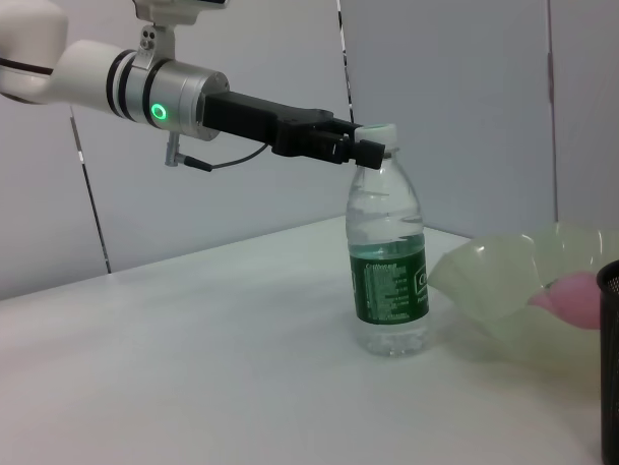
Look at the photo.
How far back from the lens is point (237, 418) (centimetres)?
It's roughly 43.0 cm from the lens.
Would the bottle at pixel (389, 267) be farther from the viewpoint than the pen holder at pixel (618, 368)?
Yes
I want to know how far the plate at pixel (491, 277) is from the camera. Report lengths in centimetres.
Roughly 54.3 cm from the viewpoint.
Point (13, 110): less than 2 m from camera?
Yes
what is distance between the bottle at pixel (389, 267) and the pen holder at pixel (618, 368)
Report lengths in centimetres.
18.4 cm or so.
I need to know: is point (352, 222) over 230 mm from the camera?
Yes
